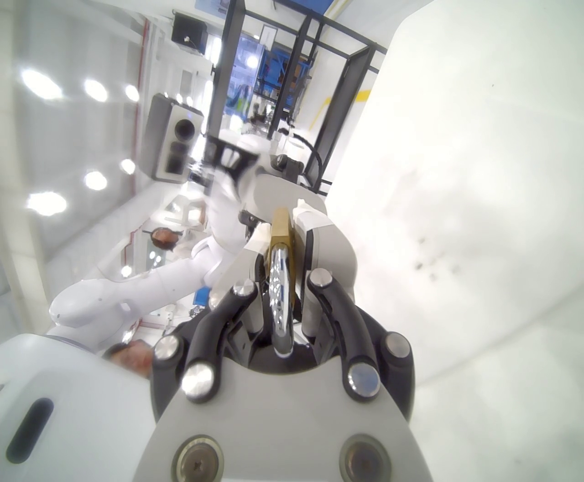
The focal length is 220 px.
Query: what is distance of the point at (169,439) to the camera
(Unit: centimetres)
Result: 4.8cm
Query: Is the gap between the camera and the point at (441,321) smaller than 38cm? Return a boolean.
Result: true
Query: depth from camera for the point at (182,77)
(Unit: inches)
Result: 186.1in
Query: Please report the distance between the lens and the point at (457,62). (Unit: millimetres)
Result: 285mm
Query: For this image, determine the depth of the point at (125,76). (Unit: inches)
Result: 149.3in
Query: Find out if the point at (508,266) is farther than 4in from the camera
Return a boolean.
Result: true
